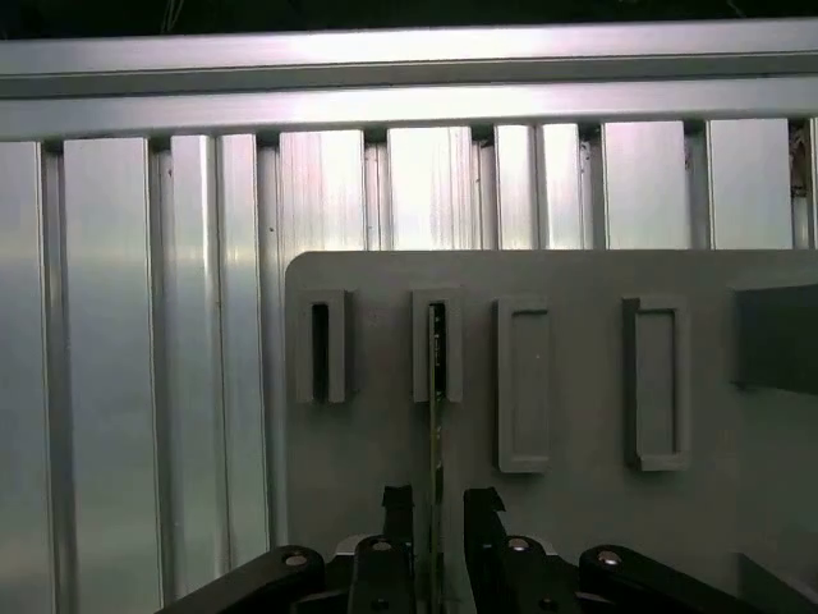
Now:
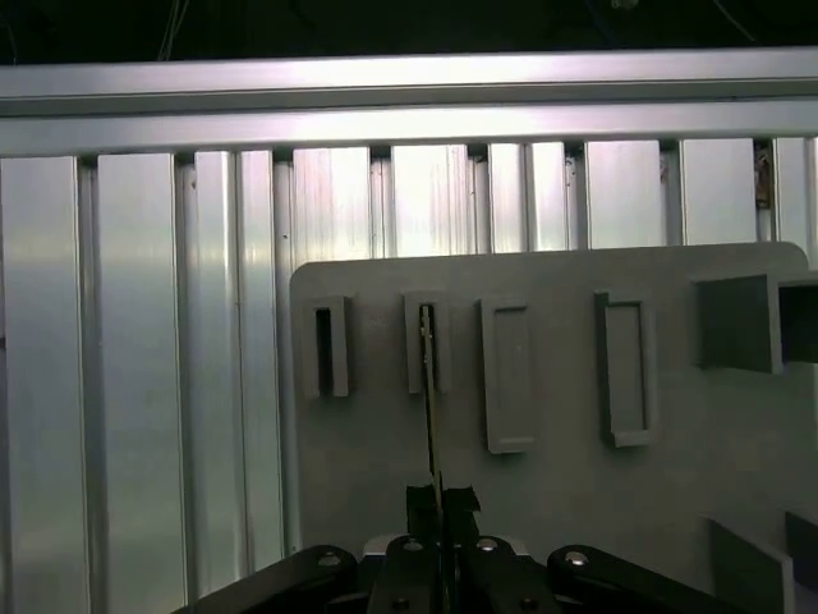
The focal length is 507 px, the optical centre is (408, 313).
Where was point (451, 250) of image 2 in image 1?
[454, 244]
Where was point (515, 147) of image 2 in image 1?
[524, 129]
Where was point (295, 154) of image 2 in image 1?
[282, 138]
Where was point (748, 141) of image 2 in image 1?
[782, 121]
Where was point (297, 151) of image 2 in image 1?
[283, 135]
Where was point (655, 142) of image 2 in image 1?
[679, 123]
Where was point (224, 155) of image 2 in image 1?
[203, 139]
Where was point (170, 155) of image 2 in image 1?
[144, 140]
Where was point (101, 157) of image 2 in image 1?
[67, 143]
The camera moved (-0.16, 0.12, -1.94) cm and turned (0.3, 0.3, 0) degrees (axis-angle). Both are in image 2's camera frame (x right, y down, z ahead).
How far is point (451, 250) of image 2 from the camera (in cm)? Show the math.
Match in image 1: (454, 244)
Lens distortion: small
Without the rotation = (454, 244) rotated by (-0.3, -0.3, 0) degrees = (451, 247)
Parallax in y = 247 − 250 = -3 px, too small to triangulate
Depth ≈ 20.7 cm
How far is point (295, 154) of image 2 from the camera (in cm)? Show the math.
Match in image 1: (282, 138)
Lens distortion: small
Without the rotation = (282, 138) rotated by (-0.3, -0.3, 0) degrees = (279, 141)
Parallax in x = 279 − 295 = -16 px
Pixels from centre = 279 − 408 = -129 px
Depth = (focal length × move right − pixels from centre × move ahead) ÷ parallax = (507 × (-0.16) − (-129) × (-1.94)) ÷ (-16) = (-81.12 − 250.26) ÷ (-16) = -331.38 ÷ (-16) = 20.7 cm
